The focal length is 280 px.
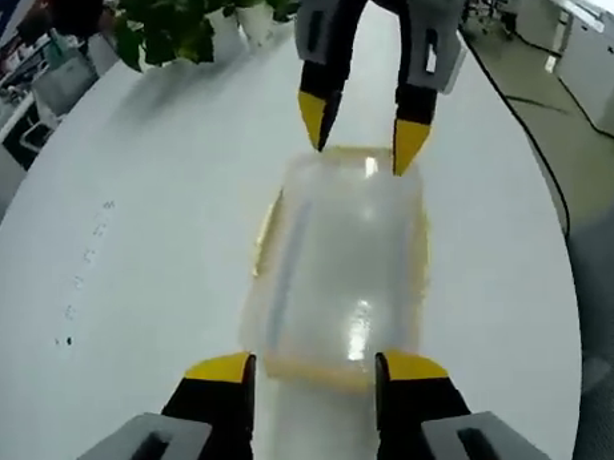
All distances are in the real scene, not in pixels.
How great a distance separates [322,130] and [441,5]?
0.377 ft

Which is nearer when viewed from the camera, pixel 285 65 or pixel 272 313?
pixel 272 313

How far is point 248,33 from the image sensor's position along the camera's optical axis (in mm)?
468

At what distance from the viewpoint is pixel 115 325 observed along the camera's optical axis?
26.2 centimetres

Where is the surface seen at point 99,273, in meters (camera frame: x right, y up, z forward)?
(-0.283, -0.060, 0.303)

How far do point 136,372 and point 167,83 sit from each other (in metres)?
0.60

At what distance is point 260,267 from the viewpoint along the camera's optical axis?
10.61 inches

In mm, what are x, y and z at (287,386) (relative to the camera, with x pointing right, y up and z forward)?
(-19, -131, 211)

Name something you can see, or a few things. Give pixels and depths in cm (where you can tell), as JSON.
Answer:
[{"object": "white bench", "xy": [109, 246], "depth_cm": 32.1}, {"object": "clear container", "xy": [342, 273]}]

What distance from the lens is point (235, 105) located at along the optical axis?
1.377ft

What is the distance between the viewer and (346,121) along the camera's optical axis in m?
0.35

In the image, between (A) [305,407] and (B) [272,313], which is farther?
(B) [272,313]

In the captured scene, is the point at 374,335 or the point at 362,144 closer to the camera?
the point at 374,335

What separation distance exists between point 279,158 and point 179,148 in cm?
17.5

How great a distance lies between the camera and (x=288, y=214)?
0.965ft

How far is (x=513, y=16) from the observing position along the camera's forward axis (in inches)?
74.32

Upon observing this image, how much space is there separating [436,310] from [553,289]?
0.14 m

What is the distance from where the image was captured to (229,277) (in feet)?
0.88
